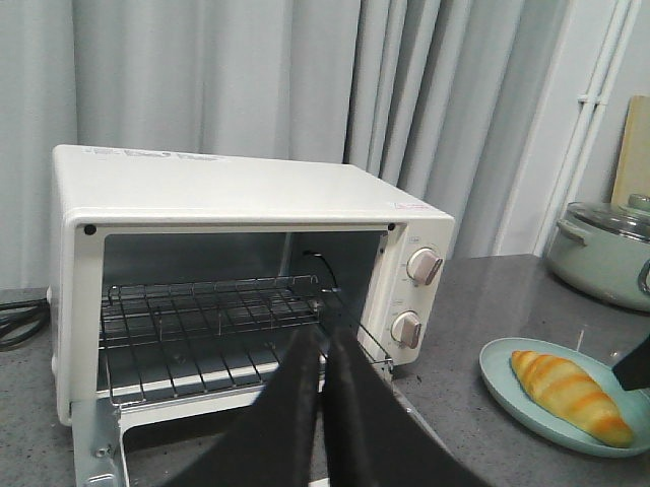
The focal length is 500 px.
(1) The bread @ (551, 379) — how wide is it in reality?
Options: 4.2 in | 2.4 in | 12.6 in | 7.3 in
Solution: 2.4 in
